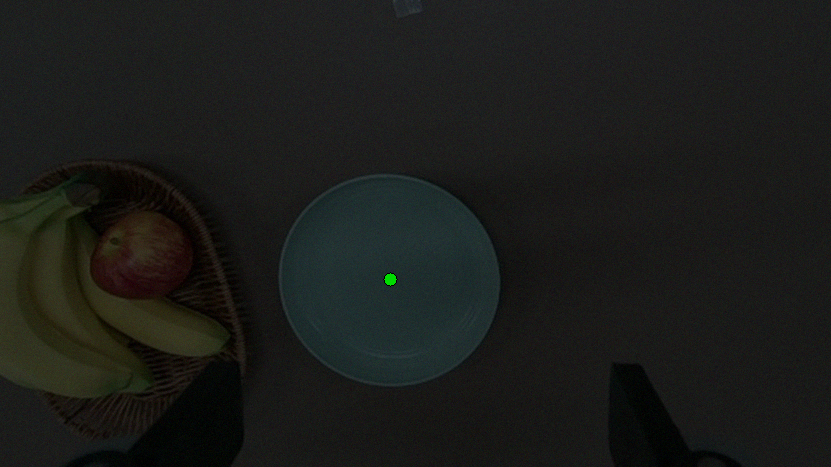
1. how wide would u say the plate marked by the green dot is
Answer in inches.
7.9 inches.
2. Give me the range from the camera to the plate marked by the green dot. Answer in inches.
22.7 inches.
